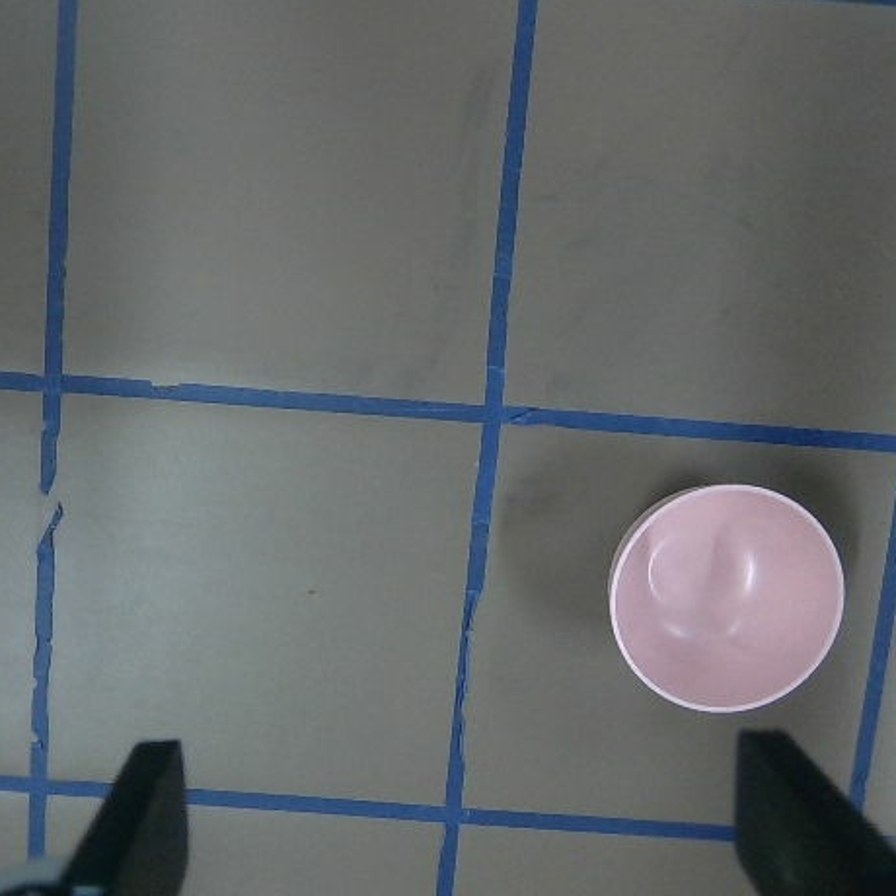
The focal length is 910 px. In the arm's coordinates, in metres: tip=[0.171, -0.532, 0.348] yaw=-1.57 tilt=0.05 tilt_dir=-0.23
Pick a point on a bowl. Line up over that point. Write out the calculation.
Bowl: at (727, 573)
Where the gripper would land: (408, 498)
Error right in the picture ≈ 0.179 m
Error up in the picture ≈ -0.047 m
Picture right, in the arm's axes = (cos(yaw), sin(yaw)) = (cos(-1.57), sin(-1.57)) = (0.001, -1.000)
Picture up, in the arm's axes = (-sin(yaw), cos(yaw)) = (1.000, 0.001)
Move = error right * picture right + error up * picture up = 0.179 * (0.001, -1.000) + (-0.047) * (1.000, 0.001) = (-0.047, -0.179) m
New position = tip + move = (0.171, -0.532) + (-0.047, -0.179) = (0.124, -0.711) m
Distance to move = sqrt((-0.047)^2 + (-0.179)^2) = 0.185 m
Lined up already (within 0.02 m)? 0.185 >= 0.02, so no
